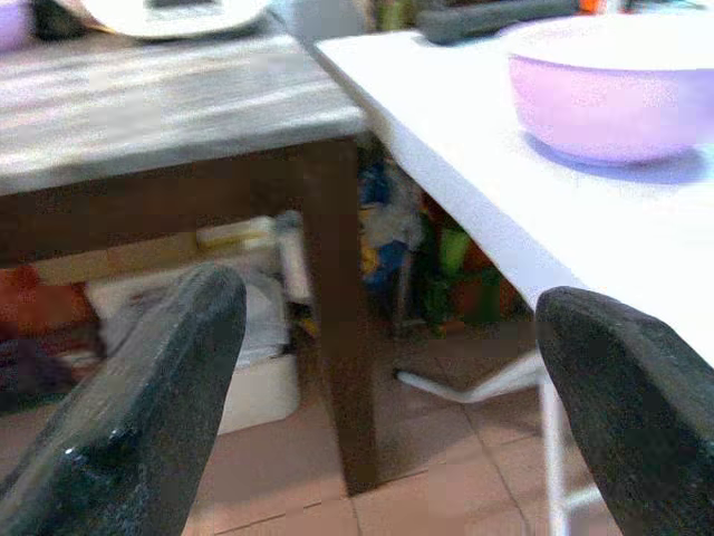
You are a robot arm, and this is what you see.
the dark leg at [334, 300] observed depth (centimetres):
51.6
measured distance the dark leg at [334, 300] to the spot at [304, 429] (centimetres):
52.1
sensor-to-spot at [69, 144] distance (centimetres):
35.3
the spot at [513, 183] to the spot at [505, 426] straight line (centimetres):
76.7
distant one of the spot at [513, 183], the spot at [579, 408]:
spot at [513, 183]
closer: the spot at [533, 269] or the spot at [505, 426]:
spot at [533, 269]
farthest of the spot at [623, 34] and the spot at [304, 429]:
spot at [304, 429]
